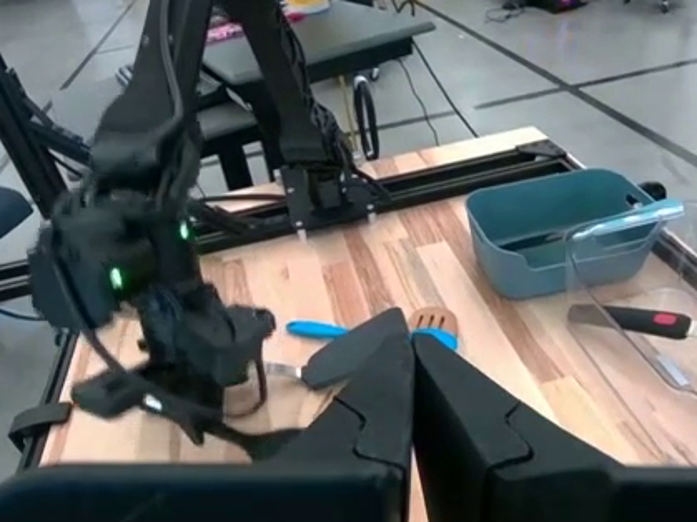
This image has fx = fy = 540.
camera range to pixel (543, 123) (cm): 296.2
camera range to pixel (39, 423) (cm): 57.2
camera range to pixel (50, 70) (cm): 407.3
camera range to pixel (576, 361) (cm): 54.2
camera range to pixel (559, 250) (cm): 62.9
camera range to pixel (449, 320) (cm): 61.5
